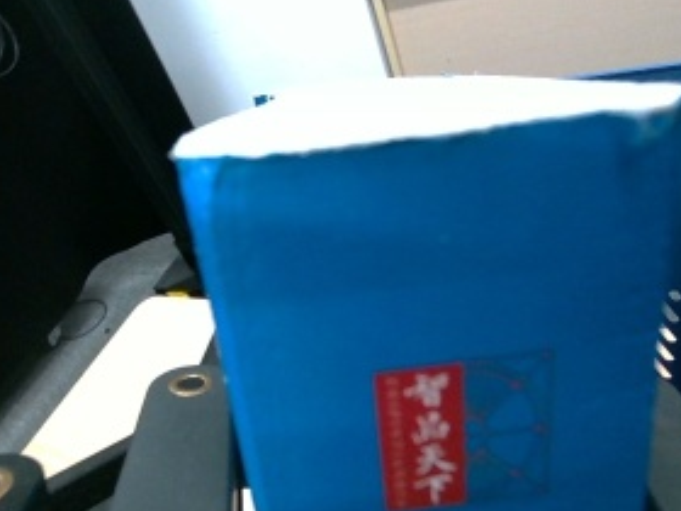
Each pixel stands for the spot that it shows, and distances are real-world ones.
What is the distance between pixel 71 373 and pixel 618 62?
1746 millimetres

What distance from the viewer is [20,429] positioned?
149.7 centimetres

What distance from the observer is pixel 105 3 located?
132.0 cm

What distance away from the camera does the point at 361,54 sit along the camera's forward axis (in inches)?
57.21

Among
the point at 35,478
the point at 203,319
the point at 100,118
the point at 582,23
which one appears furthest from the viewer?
the point at 100,118

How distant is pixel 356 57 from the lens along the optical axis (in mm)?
1459

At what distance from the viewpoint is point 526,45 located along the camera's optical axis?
1.304m

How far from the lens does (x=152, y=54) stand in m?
1.411

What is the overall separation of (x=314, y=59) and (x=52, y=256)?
990 millimetres

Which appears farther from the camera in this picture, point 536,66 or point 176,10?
point 176,10

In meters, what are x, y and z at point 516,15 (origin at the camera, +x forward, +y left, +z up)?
(1.269, -0.420, 0.571)

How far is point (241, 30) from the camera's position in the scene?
59.49 inches

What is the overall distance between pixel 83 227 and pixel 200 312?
121.6 centimetres

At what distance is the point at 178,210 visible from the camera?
164.6 cm

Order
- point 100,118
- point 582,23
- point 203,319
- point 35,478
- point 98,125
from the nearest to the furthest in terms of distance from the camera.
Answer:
1. point 35,478
2. point 203,319
3. point 582,23
4. point 100,118
5. point 98,125

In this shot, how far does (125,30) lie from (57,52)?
0.613 ft

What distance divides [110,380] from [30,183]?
1.121 m

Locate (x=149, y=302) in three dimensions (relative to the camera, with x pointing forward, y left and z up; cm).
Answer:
(70.2, 25.6, -6.4)

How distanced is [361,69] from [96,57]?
27.71 inches

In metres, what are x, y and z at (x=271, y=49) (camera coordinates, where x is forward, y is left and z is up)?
(1.519, 0.200, 0.590)

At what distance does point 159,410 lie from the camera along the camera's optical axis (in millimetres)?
77

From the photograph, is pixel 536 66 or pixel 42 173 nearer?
pixel 536 66
